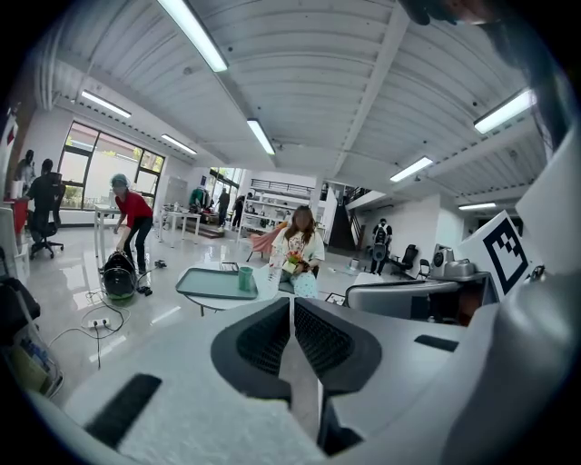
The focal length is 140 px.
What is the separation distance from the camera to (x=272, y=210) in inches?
155.53

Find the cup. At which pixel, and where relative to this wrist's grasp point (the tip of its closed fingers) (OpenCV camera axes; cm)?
[244, 278], offset (-20.1, 14.5, 43.6)

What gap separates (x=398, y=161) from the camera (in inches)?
94.77

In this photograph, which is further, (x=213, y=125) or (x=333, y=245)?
(x=333, y=245)

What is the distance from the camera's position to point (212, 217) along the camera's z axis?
485.2 centimetres

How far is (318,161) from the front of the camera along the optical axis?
11.602 ft

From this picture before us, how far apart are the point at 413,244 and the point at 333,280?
10.620 feet

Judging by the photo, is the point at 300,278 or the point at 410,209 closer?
the point at 300,278

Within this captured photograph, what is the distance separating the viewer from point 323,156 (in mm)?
3221

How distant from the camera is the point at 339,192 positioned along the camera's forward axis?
4847 millimetres

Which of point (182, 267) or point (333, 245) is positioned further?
point (333, 245)

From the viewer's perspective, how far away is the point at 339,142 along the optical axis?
2.477 meters

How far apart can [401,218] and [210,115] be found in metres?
6.494

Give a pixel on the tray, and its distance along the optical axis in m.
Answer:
(210,285), 0.529 m

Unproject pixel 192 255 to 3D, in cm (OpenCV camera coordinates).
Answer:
(-191.2, 47.7, 234.8)

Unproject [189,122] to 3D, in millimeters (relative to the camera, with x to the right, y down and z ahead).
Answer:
(-2267, -2447, 2167)

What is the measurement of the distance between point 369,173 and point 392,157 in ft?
3.677

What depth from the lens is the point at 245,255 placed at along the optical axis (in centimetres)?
309.6

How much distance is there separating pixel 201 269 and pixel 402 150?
3.494m
